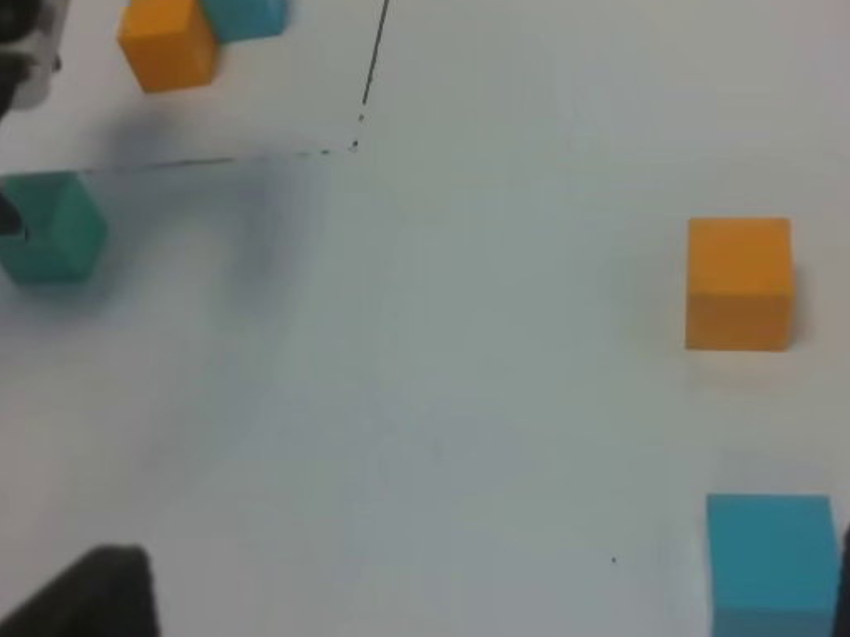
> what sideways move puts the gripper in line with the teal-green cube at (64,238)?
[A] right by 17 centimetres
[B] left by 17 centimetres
B
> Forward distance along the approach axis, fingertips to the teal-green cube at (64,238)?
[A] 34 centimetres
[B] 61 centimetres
A
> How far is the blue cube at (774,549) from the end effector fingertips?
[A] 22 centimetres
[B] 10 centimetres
A
